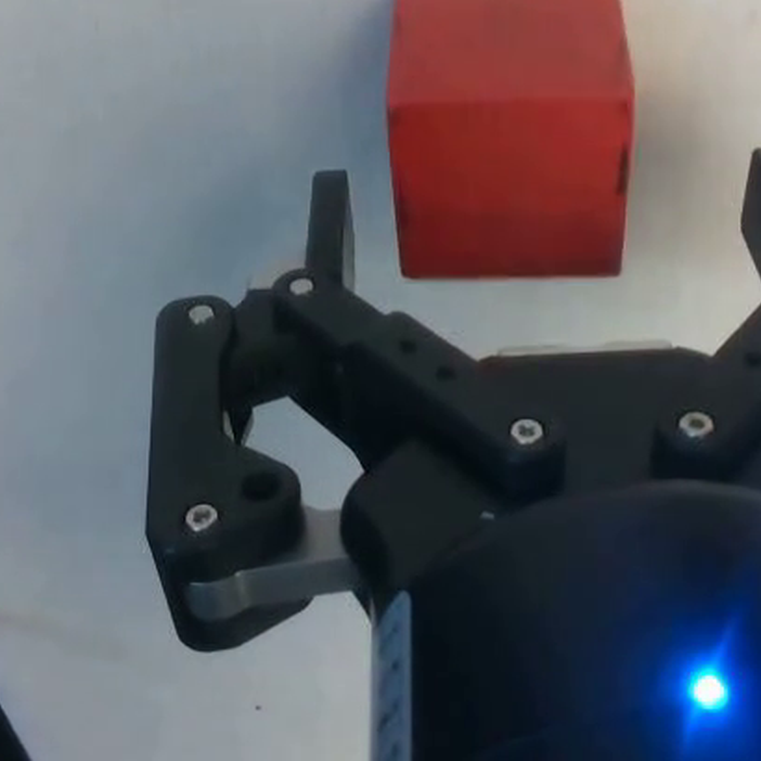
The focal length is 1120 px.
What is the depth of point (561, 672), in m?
0.104
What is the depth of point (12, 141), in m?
0.300
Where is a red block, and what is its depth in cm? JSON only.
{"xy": [509, 121], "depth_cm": 22.8}
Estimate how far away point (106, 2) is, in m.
0.270
